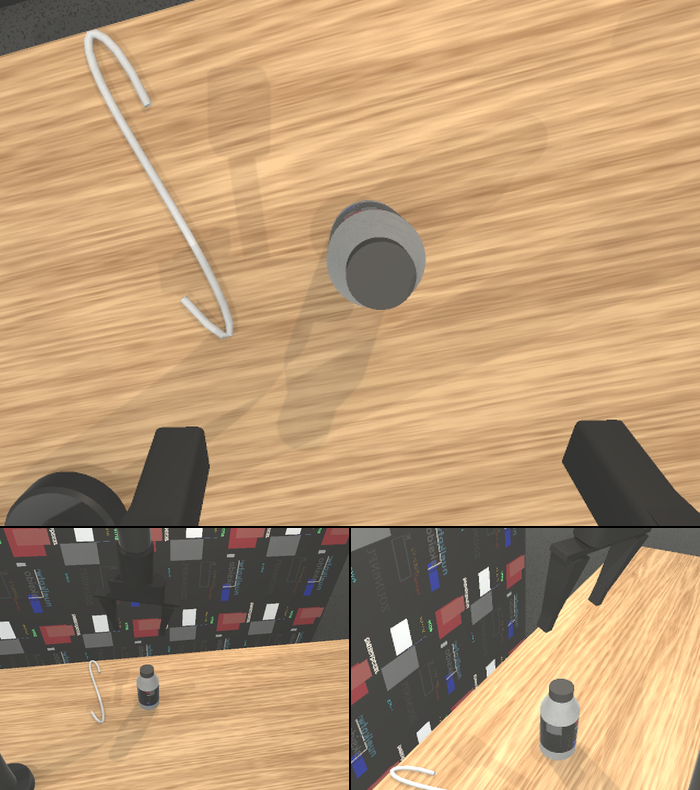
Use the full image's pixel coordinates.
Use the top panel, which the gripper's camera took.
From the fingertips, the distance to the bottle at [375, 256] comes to 108 mm.
